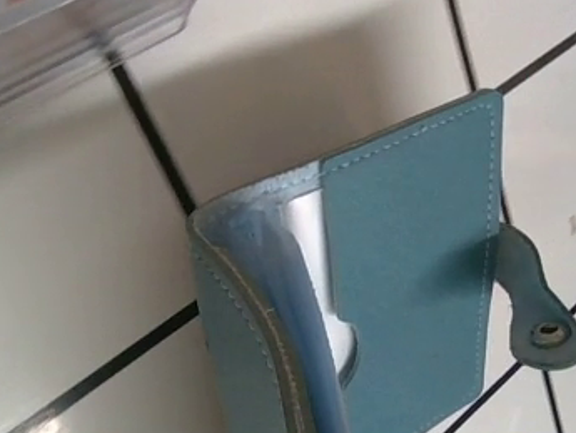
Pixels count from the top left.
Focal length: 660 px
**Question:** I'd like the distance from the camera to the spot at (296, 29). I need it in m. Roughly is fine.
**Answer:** 0.17

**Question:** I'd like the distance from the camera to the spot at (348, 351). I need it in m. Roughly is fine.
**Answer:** 0.16

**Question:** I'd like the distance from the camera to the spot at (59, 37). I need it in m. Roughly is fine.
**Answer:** 0.14

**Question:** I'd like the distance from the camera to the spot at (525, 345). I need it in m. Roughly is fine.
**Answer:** 0.15

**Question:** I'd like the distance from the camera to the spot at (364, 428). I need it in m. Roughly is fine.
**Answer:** 0.17

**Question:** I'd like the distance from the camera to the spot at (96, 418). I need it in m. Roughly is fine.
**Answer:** 0.16

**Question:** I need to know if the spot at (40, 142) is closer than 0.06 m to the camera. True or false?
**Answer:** false

